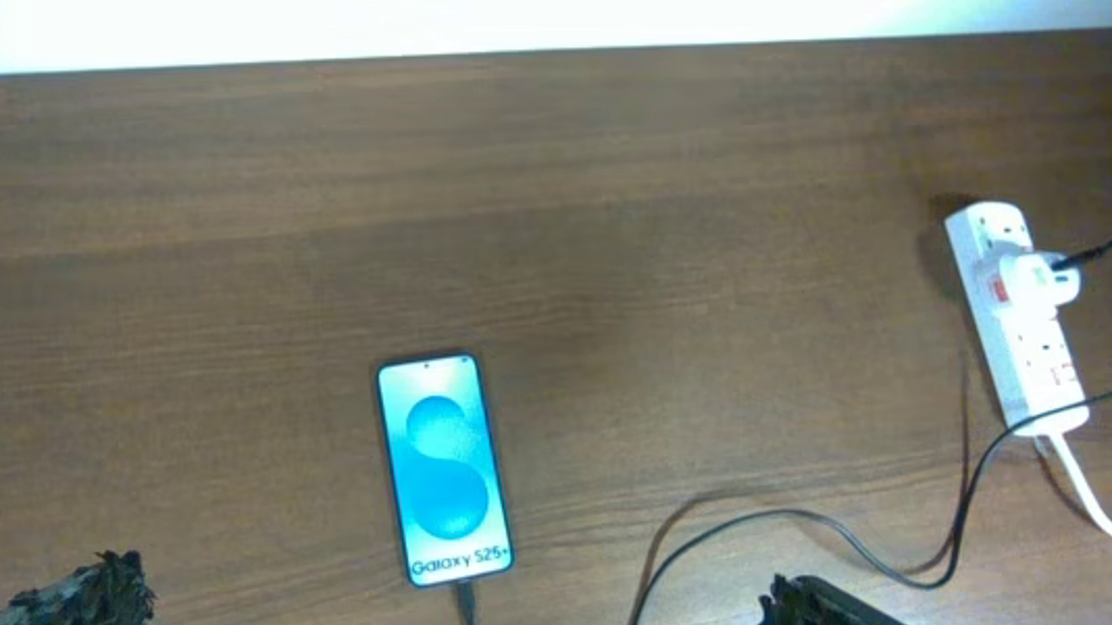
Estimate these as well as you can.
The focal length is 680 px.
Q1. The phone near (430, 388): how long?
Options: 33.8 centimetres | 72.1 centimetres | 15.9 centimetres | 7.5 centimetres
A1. 15.9 centimetres

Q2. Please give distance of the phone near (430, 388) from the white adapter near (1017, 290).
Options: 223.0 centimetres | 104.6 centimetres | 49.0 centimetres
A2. 49.0 centimetres

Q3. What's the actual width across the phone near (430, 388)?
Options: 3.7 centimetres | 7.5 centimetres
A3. 7.5 centimetres

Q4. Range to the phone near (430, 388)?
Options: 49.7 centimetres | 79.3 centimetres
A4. 49.7 centimetres

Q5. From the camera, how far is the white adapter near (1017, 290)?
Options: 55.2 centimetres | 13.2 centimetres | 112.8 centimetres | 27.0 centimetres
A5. 55.2 centimetres

